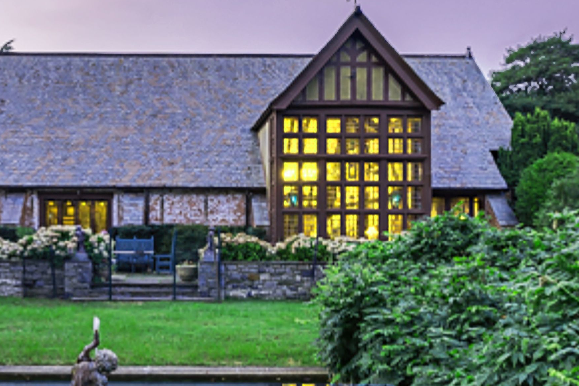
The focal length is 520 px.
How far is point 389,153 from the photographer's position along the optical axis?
1926 cm

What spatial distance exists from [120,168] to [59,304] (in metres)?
8.59

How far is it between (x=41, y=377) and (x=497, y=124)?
73.7 ft

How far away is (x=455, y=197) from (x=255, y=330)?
48.2 ft

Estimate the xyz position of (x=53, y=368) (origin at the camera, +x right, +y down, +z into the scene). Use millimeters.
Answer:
(-2938, 2194, 5943)

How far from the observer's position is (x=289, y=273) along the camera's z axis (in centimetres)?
1345

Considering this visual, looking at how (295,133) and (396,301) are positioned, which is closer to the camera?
(396,301)

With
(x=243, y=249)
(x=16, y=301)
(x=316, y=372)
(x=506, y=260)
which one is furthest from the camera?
(x=243, y=249)

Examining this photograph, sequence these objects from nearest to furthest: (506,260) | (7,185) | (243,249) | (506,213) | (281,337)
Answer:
(506,260) → (281,337) → (243,249) → (7,185) → (506,213)

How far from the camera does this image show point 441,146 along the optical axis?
2259 cm

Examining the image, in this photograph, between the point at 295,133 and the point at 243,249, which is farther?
the point at 295,133

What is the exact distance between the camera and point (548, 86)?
128 feet

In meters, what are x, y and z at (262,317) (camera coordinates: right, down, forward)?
(-0.59, 2.50, 10.45)

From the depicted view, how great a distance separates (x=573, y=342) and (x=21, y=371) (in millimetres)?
5656

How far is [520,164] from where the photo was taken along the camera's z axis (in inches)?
882

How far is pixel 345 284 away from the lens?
5.47 metres

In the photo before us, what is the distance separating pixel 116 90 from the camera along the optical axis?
21674 mm

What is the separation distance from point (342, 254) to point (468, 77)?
21.7 metres

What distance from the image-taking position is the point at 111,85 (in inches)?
858

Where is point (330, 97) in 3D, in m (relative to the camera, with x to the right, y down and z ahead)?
(1.17, -3.16, 18.96)

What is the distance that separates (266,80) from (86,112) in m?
7.96

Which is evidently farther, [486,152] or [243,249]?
[486,152]

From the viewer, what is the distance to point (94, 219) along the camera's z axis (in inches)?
728
